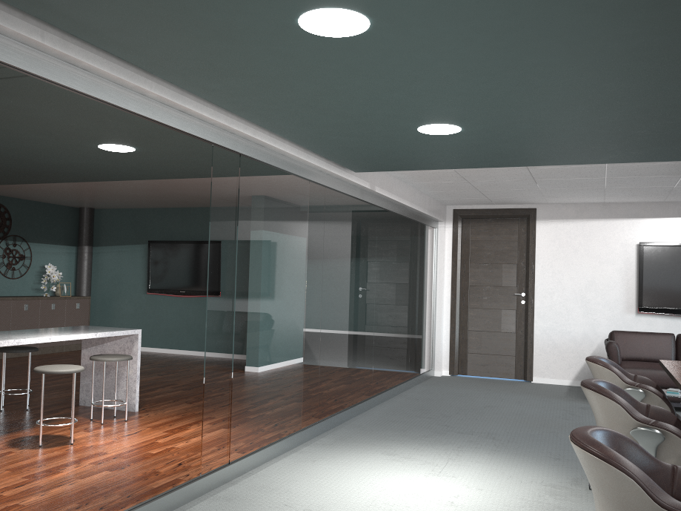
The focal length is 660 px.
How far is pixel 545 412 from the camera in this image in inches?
240

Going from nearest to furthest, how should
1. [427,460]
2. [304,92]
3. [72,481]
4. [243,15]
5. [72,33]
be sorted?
[243,15]
[72,33]
[304,92]
[72,481]
[427,460]

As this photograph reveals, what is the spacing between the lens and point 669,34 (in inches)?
89.1

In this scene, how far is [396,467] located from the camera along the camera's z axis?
162 inches

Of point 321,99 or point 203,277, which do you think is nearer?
point 321,99

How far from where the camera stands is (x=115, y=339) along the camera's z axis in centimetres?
568

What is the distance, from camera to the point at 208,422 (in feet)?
11.7

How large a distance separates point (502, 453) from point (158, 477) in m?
2.30

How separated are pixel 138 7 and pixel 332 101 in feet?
4.02

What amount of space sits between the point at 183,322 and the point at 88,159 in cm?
522

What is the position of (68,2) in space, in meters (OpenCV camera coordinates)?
(-0.89, -0.83, 2.16)

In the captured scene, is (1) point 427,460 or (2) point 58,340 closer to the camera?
(1) point 427,460

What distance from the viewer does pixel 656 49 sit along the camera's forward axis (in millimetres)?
2403

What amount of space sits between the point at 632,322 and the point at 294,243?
16.2ft

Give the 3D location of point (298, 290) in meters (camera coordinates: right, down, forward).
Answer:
(-0.29, 0.24, 4.59)

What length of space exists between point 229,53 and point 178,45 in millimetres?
195

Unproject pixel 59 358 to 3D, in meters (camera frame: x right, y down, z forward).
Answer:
(-3.84, 1.41, 8.98)

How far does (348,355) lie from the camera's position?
5.53 metres

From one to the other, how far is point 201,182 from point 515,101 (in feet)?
16.0

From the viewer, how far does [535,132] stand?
3.73m

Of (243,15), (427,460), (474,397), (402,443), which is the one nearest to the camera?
(243,15)

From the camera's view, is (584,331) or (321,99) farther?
(584,331)

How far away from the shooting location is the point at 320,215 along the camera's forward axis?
194 inches
